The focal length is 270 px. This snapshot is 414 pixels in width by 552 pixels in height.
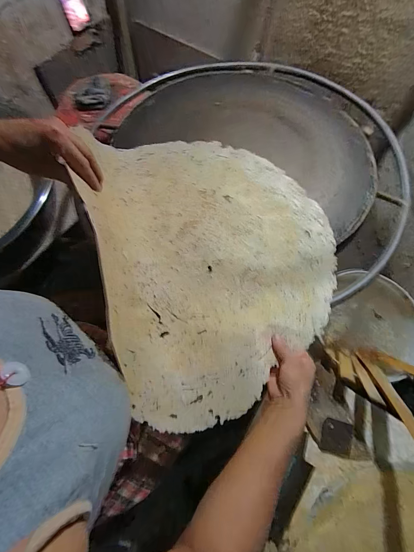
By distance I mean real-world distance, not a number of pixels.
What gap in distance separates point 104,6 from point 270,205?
1.22m

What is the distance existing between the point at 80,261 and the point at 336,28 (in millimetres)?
1013

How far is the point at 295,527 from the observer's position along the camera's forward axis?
1.679ft

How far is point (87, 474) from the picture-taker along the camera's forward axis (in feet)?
0.74

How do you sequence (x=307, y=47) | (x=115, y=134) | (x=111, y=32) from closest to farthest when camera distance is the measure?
(x=115, y=134), (x=307, y=47), (x=111, y=32)

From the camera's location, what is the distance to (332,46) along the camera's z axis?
2.673ft

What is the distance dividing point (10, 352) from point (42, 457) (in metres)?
0.10

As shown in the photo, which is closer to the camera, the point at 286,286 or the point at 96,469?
the point at 96,469

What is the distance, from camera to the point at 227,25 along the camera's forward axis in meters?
0.99

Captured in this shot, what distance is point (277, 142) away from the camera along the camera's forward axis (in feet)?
2.30

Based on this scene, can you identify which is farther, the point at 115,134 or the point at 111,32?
the point at 111,32

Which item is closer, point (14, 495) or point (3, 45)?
point (14, 495)

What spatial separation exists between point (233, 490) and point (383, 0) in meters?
1.10

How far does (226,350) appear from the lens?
43.9 cm

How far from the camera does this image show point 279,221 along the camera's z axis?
1.877 ft

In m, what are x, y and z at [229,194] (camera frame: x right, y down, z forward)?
(0.050, -0.182, 0.600)

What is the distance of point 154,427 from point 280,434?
17.0 cm

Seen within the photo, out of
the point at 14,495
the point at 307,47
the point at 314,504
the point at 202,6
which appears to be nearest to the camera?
the point at 14,495

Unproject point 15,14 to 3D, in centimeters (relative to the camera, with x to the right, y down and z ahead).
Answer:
(-62.9, -85.7, 88.4)

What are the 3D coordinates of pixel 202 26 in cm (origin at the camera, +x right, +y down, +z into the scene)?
(-1.7, -96.6, 104.2)

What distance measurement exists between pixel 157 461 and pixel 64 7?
56.42 inches

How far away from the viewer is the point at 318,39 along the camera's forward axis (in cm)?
82.0

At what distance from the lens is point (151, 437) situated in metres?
0.43
